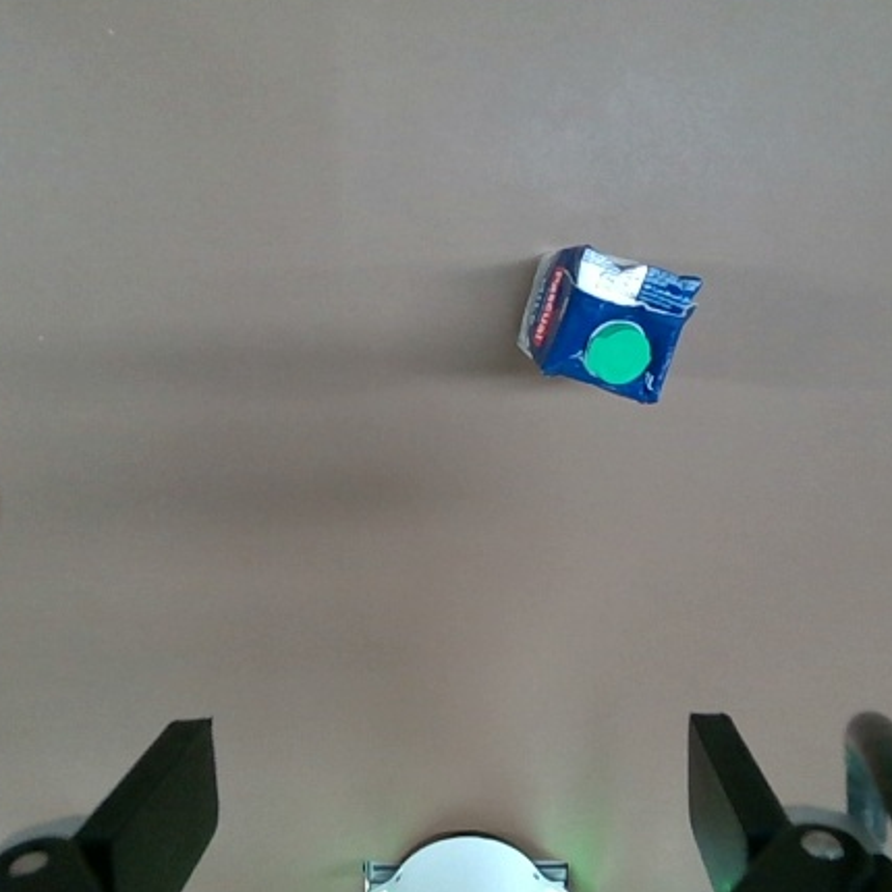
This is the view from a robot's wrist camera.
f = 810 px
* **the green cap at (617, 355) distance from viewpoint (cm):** 41.3
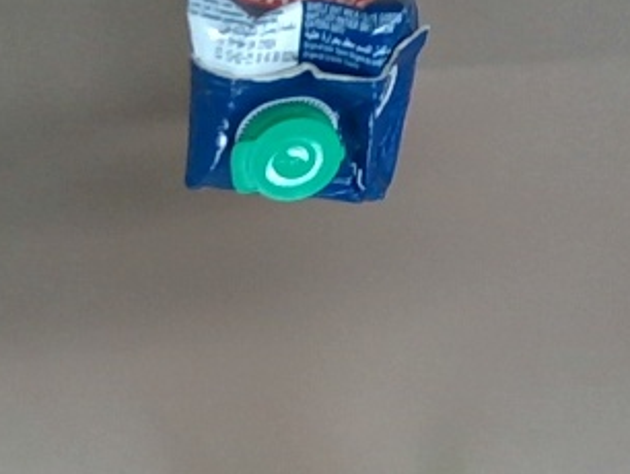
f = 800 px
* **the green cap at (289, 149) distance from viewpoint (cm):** 24.6
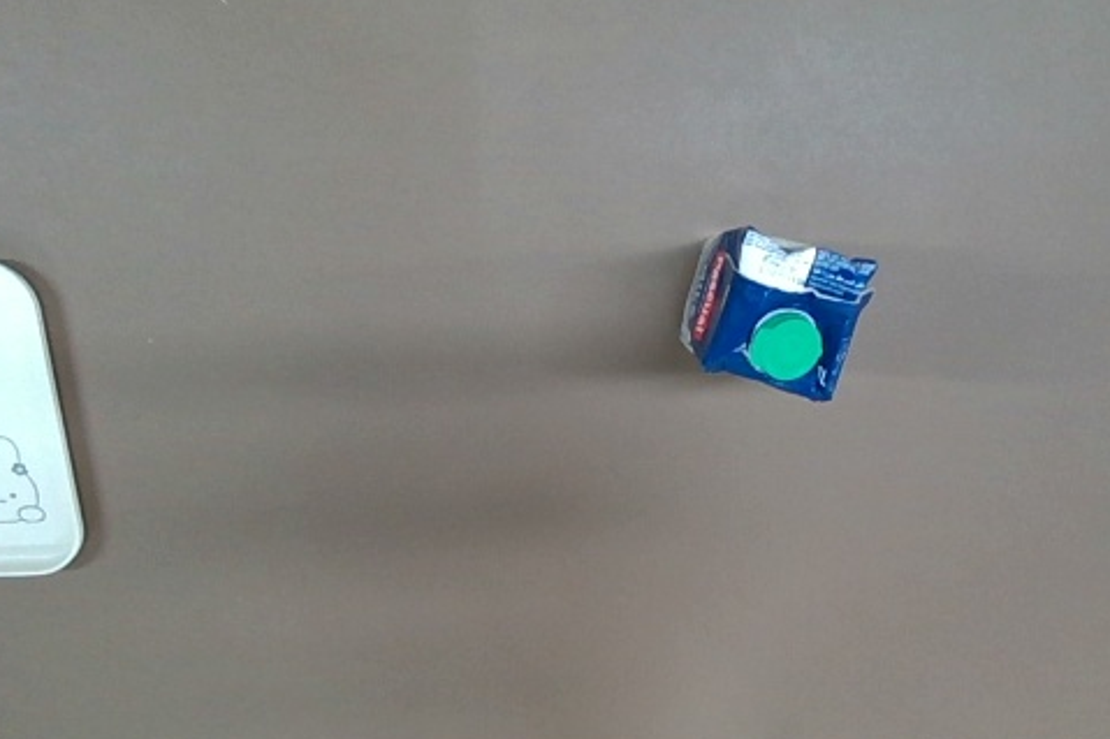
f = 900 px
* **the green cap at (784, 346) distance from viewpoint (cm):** 41.4
